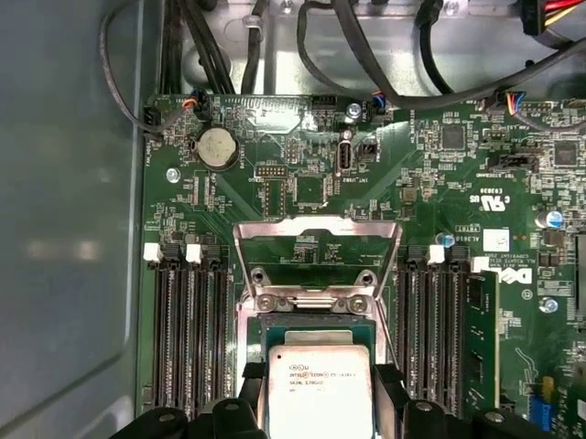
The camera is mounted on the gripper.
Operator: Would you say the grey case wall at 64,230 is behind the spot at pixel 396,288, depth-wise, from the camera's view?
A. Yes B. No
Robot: B
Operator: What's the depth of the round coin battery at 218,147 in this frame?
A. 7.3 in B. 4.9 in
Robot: A
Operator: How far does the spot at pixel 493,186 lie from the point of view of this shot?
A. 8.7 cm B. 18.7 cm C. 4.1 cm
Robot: B
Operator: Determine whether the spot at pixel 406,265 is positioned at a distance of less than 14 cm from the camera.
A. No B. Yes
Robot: A
